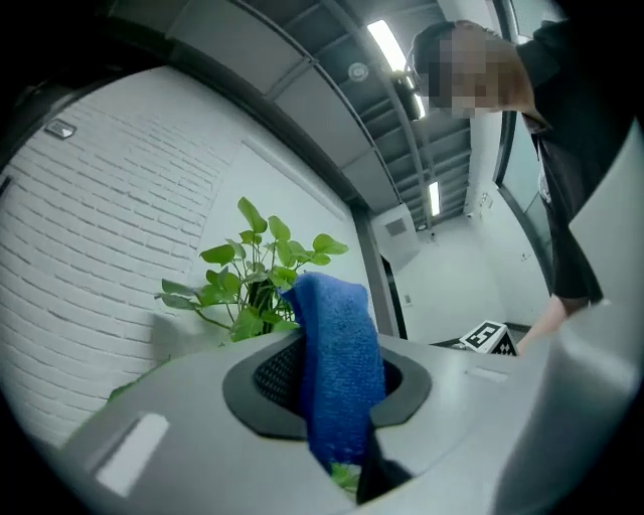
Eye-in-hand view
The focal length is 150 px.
nearer the camera, the point at 378,256 or the point at 324,206	The point at 324,206
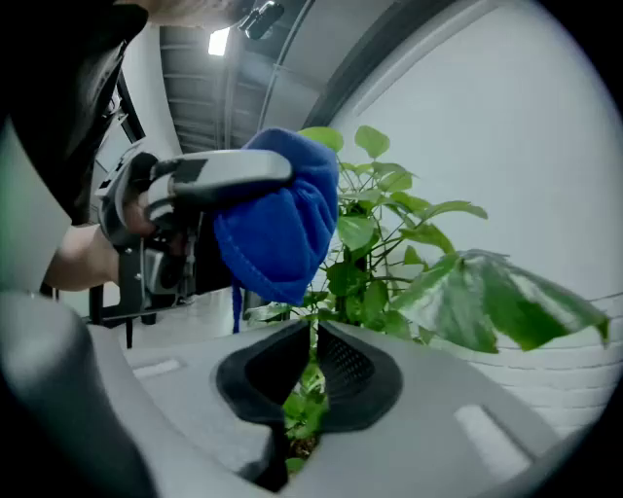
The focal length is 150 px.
nearer the camera, the point at 390,176 or the point at 424,155	The point at 390,176
